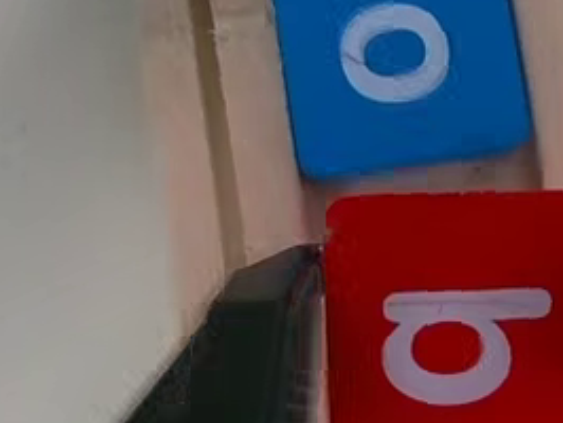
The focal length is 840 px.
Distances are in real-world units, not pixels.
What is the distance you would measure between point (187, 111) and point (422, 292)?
4.8 cm

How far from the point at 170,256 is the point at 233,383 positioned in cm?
5.7

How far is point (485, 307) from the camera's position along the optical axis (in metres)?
0.10

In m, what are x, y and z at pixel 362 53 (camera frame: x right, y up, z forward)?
(0.011, 0.022, 0.115)

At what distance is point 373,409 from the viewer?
0.10m

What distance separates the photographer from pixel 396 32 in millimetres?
114

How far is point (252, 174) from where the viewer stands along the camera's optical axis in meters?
0.12

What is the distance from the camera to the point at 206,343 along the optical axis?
0.07 m

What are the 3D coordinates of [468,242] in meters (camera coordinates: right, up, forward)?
(0.022, -0.004, 0.097)

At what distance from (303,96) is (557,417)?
54 mm

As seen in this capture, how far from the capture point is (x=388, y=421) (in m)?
0.10

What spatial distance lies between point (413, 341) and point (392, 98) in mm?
35

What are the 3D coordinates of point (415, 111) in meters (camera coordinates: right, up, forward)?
(0.018, 0.014, 0.114)

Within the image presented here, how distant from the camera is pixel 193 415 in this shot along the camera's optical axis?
0.224 feet

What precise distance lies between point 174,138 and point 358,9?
3.3 cm

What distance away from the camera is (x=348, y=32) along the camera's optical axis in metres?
0.12

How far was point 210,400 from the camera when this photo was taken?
6.9 centimetres

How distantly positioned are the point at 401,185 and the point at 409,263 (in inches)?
0.83
